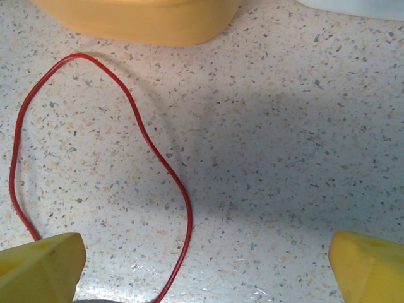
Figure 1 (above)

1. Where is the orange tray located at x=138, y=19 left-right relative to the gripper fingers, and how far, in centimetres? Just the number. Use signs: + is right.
-3.5
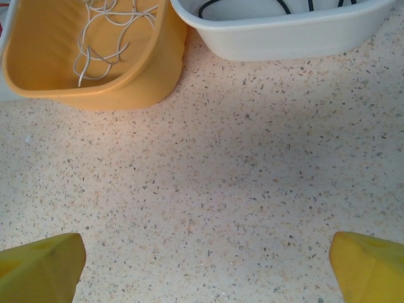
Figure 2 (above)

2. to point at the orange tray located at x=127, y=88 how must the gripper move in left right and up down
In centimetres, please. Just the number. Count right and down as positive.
[-5.8, -3.5]
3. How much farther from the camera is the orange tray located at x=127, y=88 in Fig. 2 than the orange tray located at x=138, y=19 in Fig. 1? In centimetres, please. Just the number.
5.3
